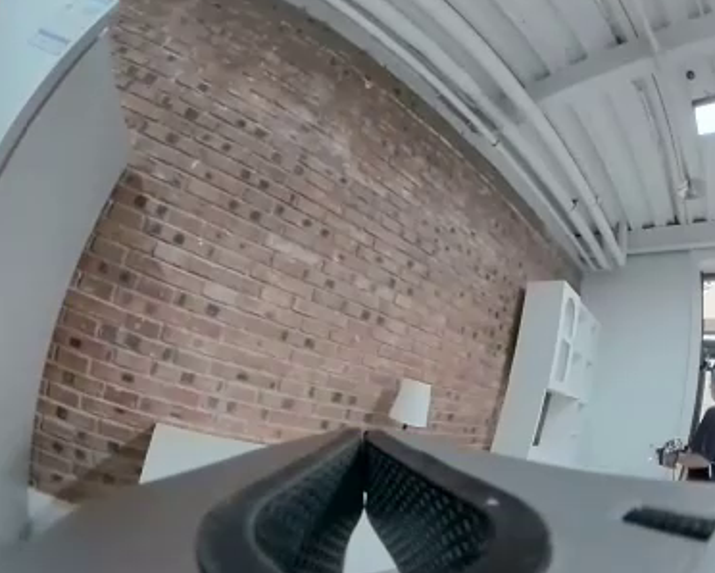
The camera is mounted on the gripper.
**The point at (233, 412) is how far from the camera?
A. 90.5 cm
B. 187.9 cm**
A

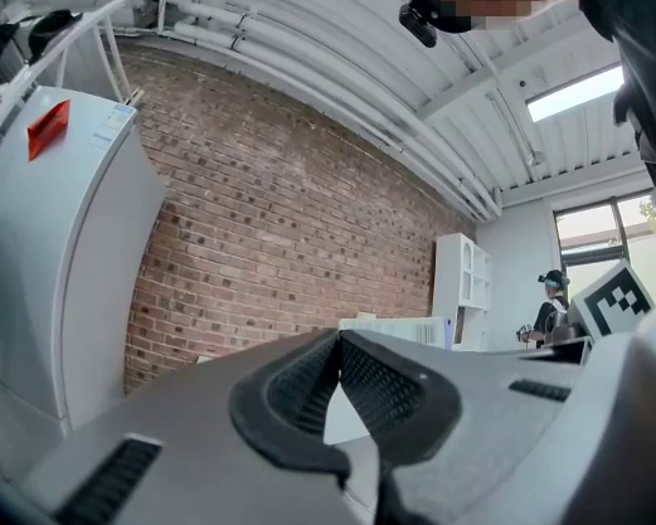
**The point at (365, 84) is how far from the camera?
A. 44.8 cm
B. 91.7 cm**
B

